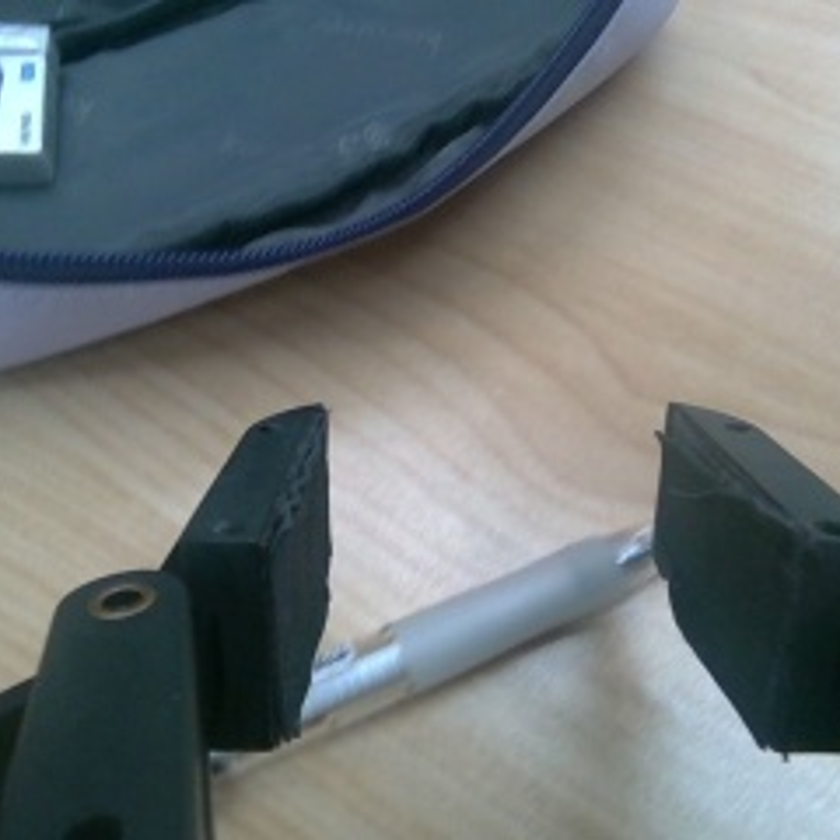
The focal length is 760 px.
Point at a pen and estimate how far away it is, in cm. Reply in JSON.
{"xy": [575, 582], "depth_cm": 12.7}
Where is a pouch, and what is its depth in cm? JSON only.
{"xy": [278, 124], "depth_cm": 18.8}
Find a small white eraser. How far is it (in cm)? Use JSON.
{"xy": [12, 113], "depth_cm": 17.7}
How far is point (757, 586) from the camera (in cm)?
7.7
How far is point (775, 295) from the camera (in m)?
0.16
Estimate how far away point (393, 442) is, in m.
0.15
